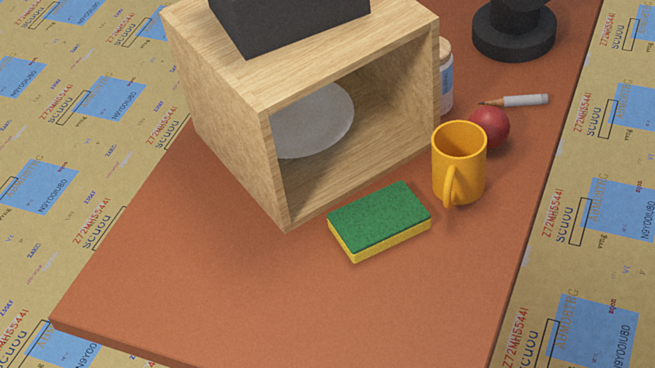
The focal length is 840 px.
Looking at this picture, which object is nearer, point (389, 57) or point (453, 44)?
point (389, 57)

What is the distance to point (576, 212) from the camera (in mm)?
1914

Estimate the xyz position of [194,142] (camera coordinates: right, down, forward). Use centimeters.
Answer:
(-18.8, -5.9, 119.9)

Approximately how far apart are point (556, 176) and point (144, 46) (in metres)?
1.260

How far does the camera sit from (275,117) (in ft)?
3.917

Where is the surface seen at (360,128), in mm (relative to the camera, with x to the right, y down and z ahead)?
(45, -77, 1167)

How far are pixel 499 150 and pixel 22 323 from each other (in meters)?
1.224

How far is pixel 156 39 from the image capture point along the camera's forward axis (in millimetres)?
2522

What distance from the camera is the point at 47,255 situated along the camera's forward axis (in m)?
1.995

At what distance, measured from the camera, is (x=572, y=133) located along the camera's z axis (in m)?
2.080

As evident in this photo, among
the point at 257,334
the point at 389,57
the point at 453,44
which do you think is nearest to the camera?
the point at 257,334

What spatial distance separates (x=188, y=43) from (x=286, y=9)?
0.137 m

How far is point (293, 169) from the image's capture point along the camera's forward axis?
3.700 feet

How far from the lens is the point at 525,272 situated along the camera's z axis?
1.819m

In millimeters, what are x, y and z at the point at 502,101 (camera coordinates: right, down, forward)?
(243, -114, 1172)

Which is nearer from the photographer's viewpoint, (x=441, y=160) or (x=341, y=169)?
(x=441, y=160)

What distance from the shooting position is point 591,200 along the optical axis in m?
1.933

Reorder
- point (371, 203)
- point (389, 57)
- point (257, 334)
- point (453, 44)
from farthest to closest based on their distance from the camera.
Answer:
point (453, 44) → point (389, 57) → point (371, 203) → point (257, 334)

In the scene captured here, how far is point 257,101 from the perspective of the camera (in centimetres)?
92.6

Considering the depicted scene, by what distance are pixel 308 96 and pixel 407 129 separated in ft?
0.510

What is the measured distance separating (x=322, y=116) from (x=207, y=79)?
0.217m

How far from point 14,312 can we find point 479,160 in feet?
4.204
